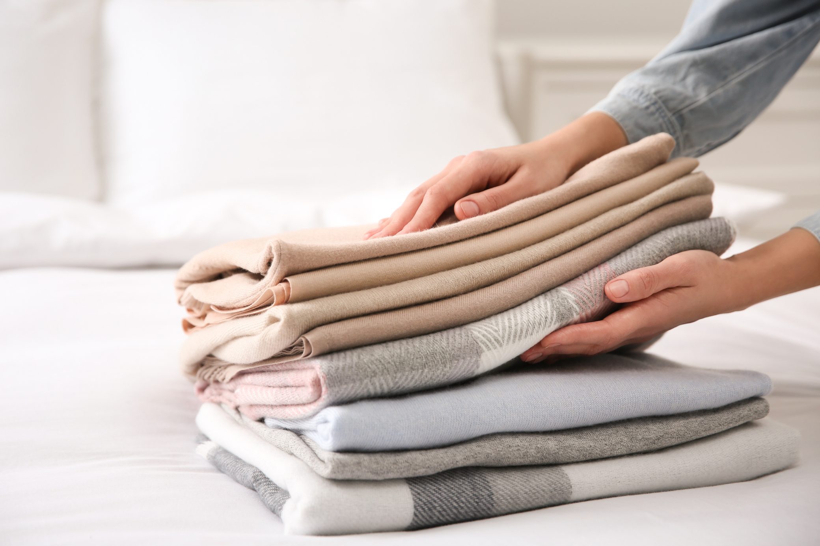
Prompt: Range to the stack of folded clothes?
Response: 738 mm

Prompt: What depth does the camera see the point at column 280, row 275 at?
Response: 722 mm

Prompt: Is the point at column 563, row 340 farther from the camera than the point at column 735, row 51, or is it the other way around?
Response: the point at column 735, row 51

